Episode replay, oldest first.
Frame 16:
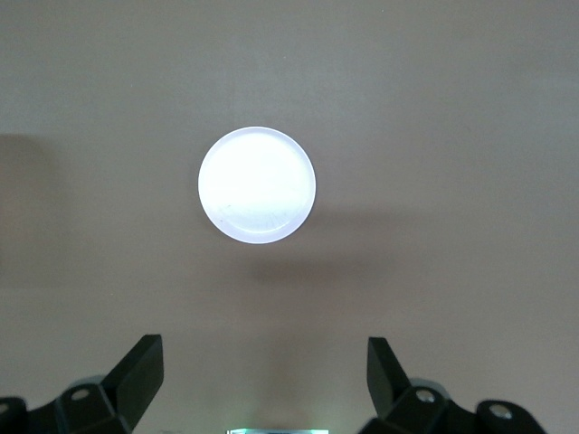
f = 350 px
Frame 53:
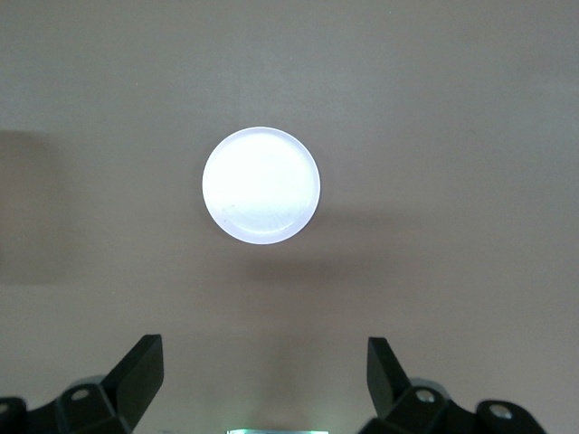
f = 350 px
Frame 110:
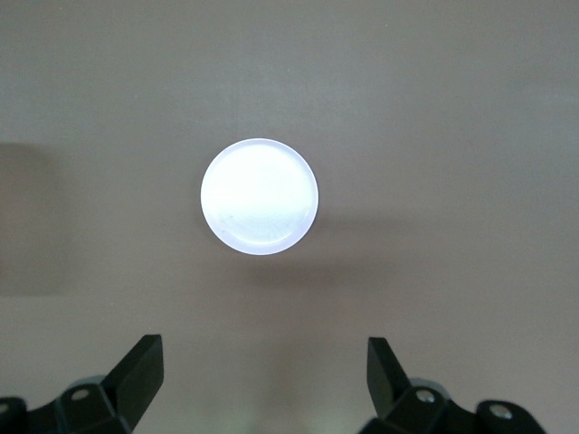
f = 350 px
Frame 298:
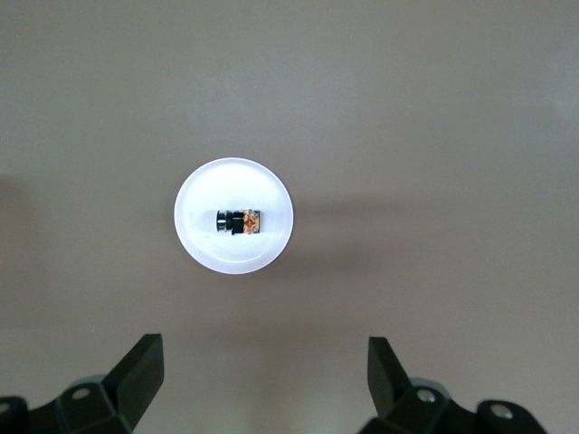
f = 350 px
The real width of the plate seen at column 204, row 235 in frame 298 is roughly 18.6 centimeters.
